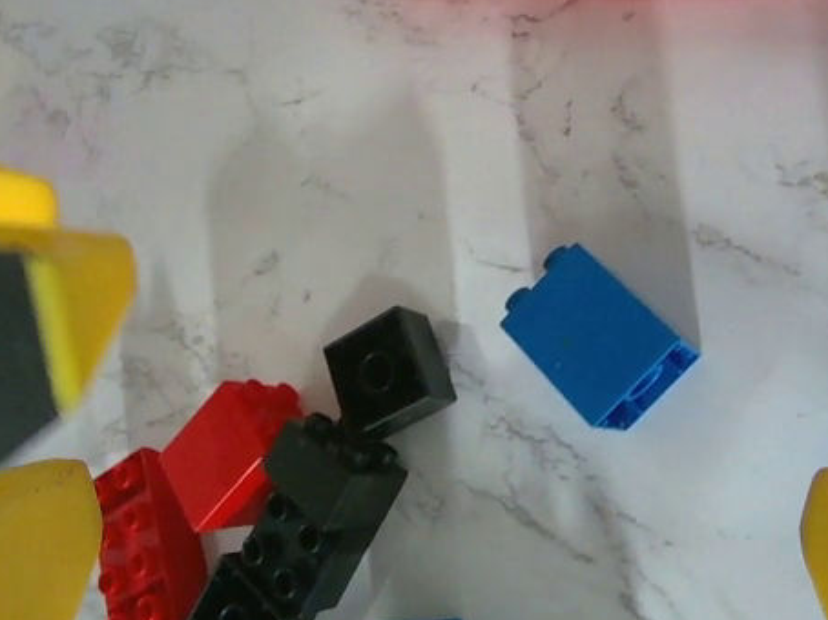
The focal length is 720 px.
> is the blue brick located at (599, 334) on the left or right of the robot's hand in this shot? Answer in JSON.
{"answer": "right"}
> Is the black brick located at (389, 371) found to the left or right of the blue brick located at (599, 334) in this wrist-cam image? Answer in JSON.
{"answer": "left"}
